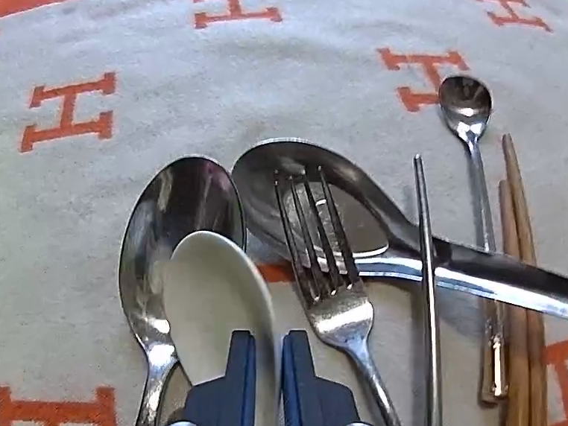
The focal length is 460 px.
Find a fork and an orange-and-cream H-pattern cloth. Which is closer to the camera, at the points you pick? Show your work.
Fork: at (338, 309), depth ≈ 14.6 cm
Orange-and-cream H-pattern cloth: at (77, 70), depth ≈ 21.1 cm
Depths: 14.6 < 21.1
Closer to the camera: fork
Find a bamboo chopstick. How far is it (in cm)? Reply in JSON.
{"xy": [537, 372], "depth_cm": 12.6}
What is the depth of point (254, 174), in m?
0.150
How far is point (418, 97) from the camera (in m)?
0.195
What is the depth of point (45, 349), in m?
0.142
